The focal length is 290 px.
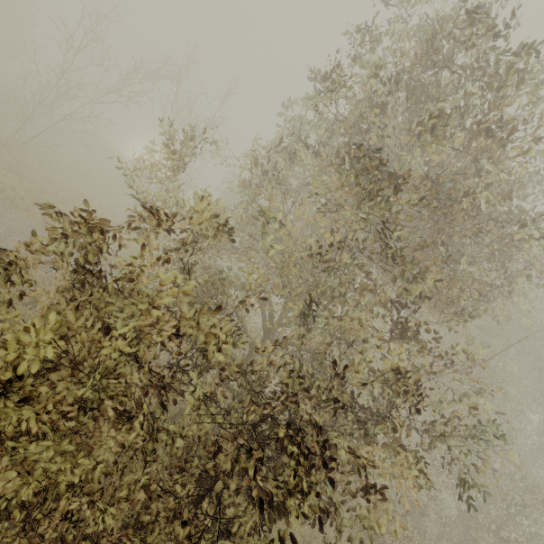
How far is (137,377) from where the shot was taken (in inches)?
134

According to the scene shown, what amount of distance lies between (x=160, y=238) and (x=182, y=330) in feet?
64.1

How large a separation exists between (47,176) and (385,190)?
64.4 feet

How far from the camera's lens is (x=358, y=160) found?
4.51 metres

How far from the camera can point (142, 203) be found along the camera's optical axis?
5.44 metres

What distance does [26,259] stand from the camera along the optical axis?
3.81 metres

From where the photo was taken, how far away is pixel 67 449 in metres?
2.78

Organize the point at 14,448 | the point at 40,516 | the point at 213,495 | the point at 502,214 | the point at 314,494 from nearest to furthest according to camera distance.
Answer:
the point at 314,494
the point at 14,448
the point at 40,516
the point at 213,495
the point at 502,214

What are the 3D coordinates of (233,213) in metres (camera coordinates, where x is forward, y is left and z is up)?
(7.71, 1.01, 1.58)

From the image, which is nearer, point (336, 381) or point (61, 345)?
point (61, 345)

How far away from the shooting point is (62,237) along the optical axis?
12.4 feet

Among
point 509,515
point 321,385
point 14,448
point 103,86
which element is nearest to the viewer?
point 14,448

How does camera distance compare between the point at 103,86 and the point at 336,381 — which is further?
the point at 103,86

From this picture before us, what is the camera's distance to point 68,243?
3.46 m

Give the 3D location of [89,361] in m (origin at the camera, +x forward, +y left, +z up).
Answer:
(2.91, 1.81, -0.89)

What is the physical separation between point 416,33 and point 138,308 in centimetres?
745

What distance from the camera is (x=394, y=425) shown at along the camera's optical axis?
389 centimetres

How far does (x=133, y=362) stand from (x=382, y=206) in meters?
3.68

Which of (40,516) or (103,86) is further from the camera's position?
(103,86)

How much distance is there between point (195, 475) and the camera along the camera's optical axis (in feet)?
15.1

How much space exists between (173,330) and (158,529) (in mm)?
3310

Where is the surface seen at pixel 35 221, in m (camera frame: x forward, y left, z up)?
(12.60, 10.19, 2.21)

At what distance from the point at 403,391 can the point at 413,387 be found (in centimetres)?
22
